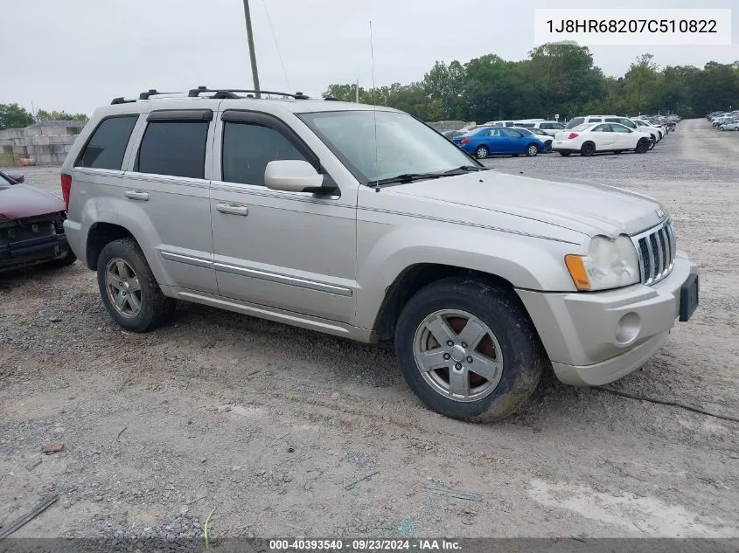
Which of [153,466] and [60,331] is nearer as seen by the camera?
[153,466]

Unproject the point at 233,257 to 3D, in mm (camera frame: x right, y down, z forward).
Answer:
(-940, -133, 4438)

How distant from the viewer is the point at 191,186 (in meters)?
4.61

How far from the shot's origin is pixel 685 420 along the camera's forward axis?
3.62 m

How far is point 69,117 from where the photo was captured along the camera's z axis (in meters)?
43.9

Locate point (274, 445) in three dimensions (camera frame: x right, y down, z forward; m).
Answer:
(-0.52, 0.92, 3.50)

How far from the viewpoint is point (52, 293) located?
6770 millimetres

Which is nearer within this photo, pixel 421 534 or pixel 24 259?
pixel 421 534

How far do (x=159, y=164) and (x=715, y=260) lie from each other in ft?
19.1

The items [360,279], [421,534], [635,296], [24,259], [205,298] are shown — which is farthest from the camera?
[24,259]

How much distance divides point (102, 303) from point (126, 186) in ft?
5.91

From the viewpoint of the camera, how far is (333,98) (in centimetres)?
531

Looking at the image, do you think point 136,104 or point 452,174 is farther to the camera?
point 136,104

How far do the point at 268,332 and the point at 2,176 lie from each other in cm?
488

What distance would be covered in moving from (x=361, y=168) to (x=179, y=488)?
6.97ft

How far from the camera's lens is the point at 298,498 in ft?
9.92

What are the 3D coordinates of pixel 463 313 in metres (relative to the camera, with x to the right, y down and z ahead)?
(0.51, 0.20, 3.50)

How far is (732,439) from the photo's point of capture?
3396mm

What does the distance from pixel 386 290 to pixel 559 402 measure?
4.18ft

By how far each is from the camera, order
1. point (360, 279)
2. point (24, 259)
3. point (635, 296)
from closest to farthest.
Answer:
1. point (635, 296)
2. point (360, 279)
3. point (24, 259)

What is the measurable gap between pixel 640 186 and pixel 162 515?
13.5m

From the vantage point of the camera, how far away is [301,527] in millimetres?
2814

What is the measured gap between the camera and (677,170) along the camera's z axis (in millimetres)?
17984
